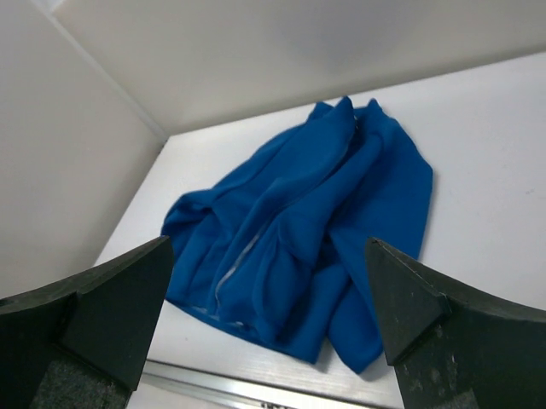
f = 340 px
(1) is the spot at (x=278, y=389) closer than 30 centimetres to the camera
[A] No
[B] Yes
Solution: A
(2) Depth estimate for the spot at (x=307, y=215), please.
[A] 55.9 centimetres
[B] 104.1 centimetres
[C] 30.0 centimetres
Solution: A
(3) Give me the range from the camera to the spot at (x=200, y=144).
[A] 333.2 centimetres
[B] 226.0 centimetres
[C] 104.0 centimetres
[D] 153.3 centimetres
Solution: C
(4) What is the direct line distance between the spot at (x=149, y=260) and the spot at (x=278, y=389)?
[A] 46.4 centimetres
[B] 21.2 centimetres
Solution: A
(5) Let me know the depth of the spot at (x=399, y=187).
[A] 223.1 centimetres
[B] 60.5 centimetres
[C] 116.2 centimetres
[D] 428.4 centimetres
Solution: B
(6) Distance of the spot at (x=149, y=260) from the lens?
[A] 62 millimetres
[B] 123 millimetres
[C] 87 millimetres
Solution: B
